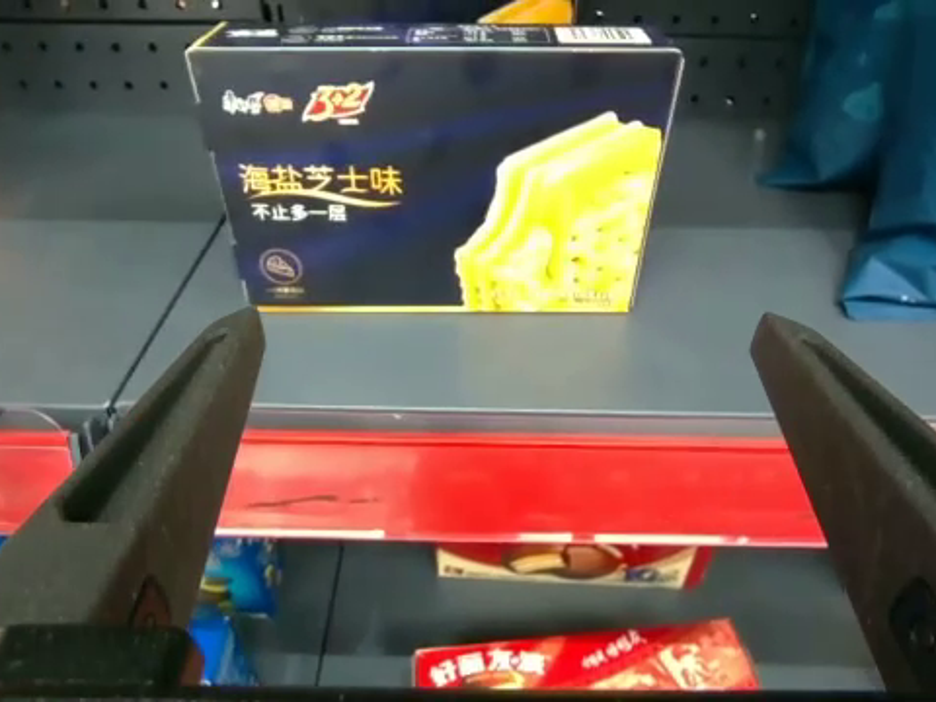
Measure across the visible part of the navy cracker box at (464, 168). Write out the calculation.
Real span ≈ 16.4 cm
Endpoints: (214, 167), (657, 170)
Span in pixels = √((657 − 214)² + (170 − 167)²) = 443 px
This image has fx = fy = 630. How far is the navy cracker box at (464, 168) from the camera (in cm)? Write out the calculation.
Distance from the camera = focal length × real span ÷ span in pixels = 630 × 16.4 ÷ 443 = 23.3 cm
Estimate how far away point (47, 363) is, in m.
0.251
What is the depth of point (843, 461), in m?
0.093
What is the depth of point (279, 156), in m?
0.232
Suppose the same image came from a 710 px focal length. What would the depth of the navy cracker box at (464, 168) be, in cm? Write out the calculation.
Distance from the camera = focal length × real span ÷ span in pixels = 710 × 16.4 ÷ 443 = 26.3 cm
